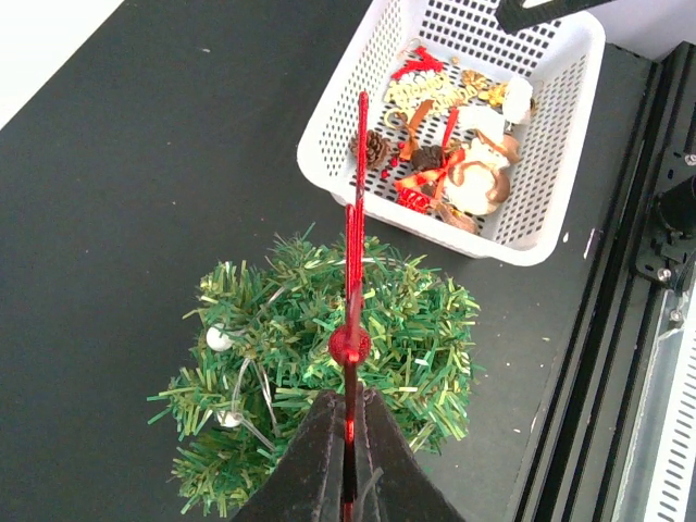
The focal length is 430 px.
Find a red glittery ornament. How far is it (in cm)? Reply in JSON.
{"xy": [342, 350], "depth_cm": 9.8}
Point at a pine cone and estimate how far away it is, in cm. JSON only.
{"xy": [426, 158], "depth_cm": 49.6}
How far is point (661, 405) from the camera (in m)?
0.466
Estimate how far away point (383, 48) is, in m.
0.527
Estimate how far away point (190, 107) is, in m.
0.539
